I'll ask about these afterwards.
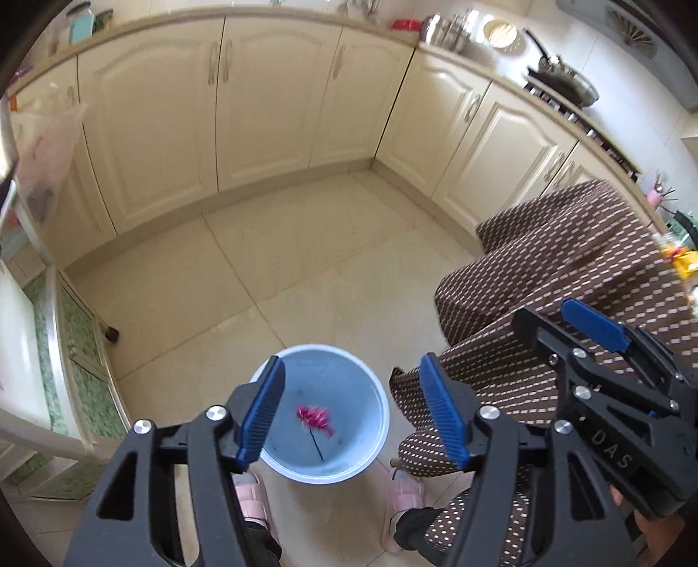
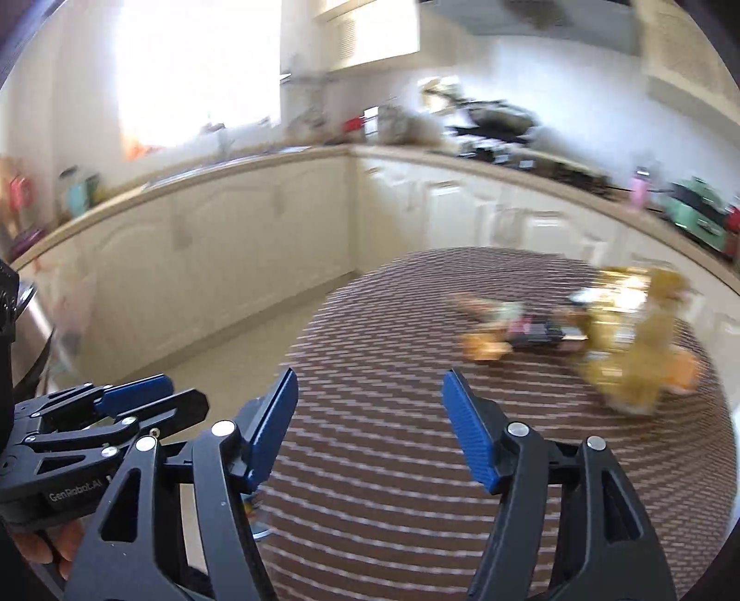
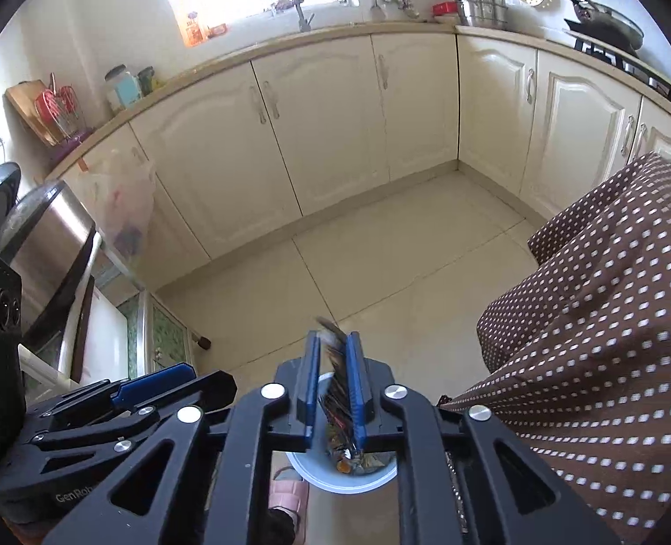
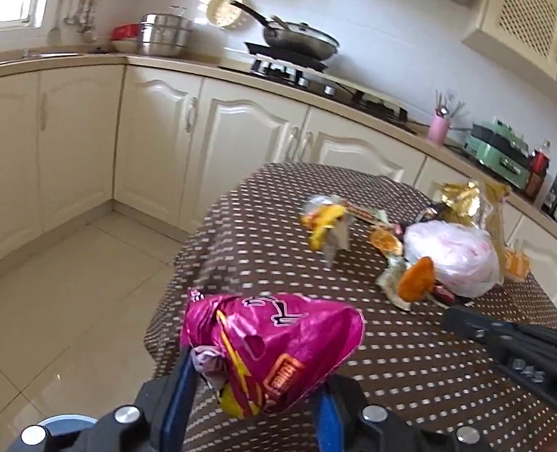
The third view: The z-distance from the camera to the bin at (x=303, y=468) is 393 millimeters.
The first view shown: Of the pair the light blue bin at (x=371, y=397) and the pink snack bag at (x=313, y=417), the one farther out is the pink snack bag.
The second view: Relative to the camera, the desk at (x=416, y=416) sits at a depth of 181 millimeters.
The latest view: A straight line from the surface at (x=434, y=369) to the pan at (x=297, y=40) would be 1256 millimeters long.
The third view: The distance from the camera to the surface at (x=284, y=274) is 1047 millimeters.
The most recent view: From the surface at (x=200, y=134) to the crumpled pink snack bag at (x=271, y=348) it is 1187 millimeters.
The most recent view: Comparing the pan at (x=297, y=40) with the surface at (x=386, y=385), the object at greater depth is the pan at (x=297, y=40).
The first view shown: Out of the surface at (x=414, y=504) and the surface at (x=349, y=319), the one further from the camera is the surface at (x=349, y=319).
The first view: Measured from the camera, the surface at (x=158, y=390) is 543 millimeters away.
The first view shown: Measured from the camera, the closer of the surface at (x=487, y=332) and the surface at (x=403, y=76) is the surface at (x=487, y=332).
